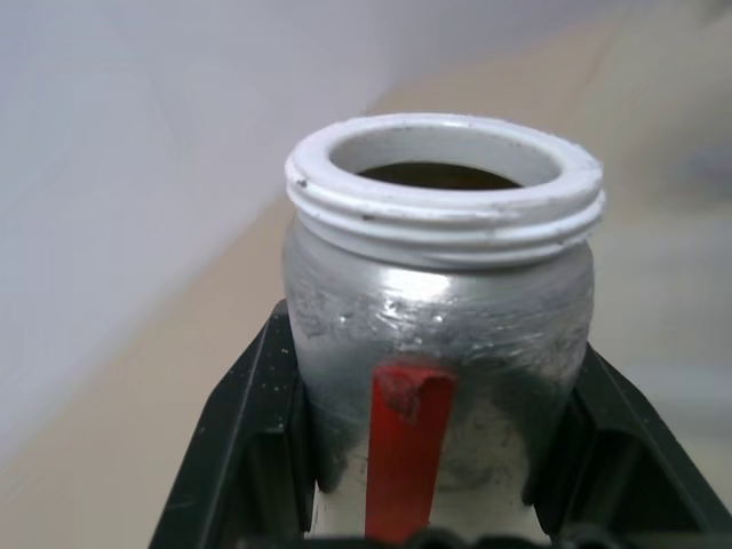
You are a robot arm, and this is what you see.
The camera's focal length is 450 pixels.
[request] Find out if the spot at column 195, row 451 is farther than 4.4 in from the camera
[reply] no
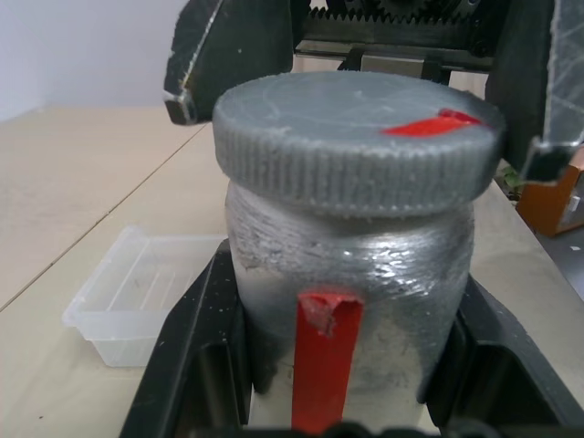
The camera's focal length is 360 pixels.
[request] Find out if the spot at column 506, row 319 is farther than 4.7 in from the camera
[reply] no
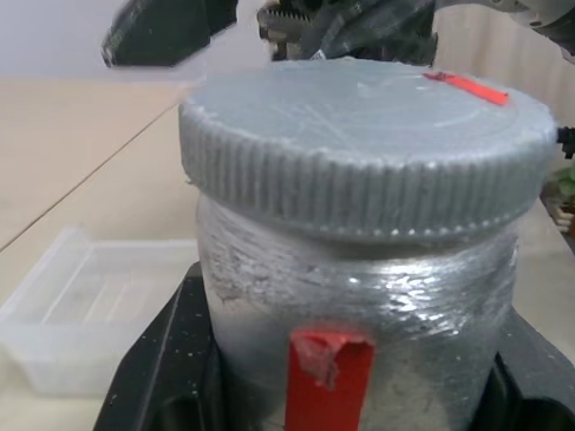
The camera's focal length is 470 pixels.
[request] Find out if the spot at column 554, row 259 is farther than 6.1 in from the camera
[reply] yes
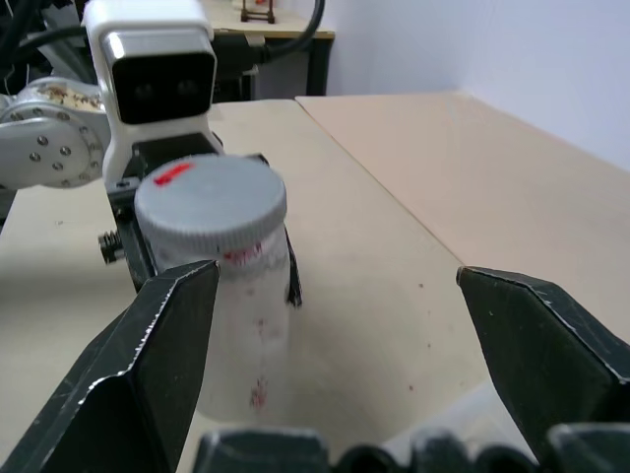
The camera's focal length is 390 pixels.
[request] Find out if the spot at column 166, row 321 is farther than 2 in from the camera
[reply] yes
